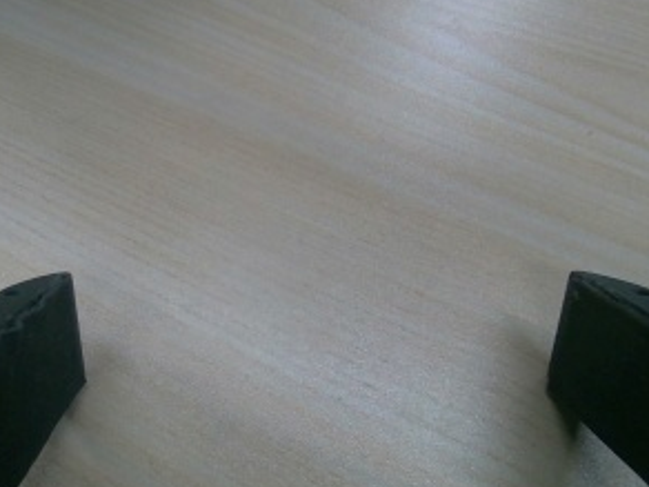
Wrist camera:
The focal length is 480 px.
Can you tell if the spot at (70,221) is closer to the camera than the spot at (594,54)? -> Yes
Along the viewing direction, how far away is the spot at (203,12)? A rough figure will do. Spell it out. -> Fifteen centimetres
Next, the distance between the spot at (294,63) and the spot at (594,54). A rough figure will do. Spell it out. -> Nine centimetres
